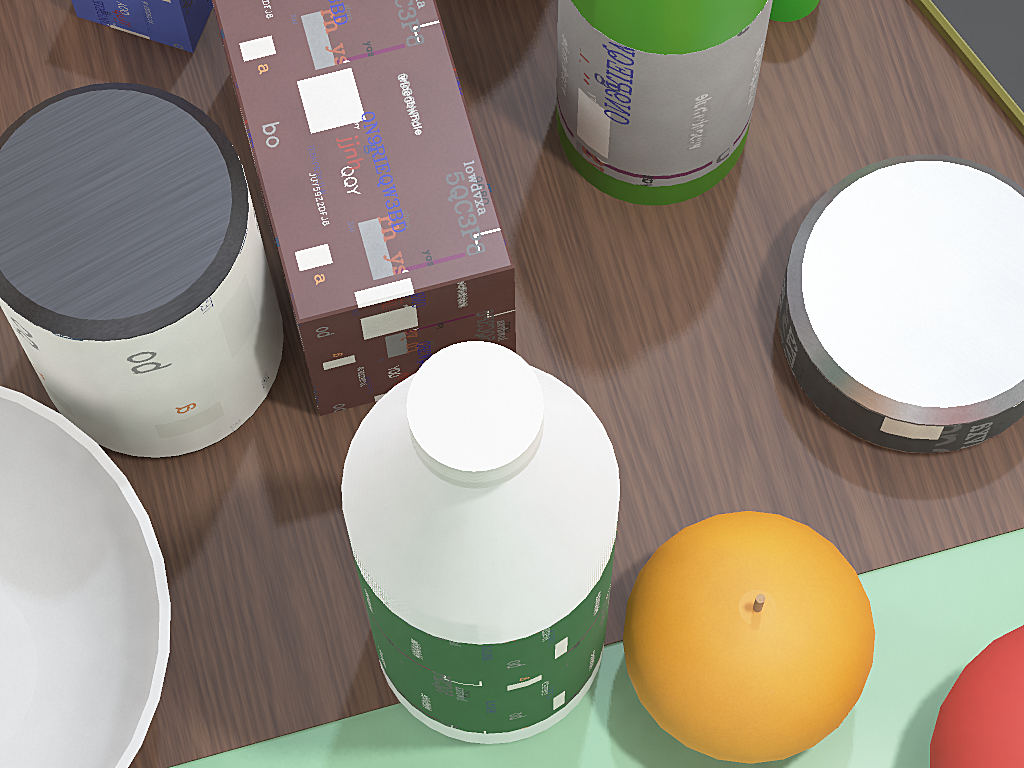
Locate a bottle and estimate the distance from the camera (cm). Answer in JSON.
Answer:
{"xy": [484, 542], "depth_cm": 60.0}

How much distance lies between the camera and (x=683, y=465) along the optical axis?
0.781m

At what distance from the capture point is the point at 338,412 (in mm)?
787

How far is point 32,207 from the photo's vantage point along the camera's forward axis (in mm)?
691

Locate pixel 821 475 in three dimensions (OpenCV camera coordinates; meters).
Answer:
(0.092, 0.027, 0.780)

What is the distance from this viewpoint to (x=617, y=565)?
771 mm

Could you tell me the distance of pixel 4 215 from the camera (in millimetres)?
690

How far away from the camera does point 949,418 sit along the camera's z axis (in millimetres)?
751

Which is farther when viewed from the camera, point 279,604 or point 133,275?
point 279,604

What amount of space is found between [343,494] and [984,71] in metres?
0.291

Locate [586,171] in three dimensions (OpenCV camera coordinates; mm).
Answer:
(23, -65, 805)

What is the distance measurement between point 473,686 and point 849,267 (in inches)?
6.92

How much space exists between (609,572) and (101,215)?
163 mm

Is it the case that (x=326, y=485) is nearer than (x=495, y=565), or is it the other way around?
(x=495, y=565)

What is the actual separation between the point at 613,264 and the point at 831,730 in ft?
0.541

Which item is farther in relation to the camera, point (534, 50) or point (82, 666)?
point (534, 50)

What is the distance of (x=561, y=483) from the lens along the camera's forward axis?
0.603 metres

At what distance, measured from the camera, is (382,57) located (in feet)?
2.418
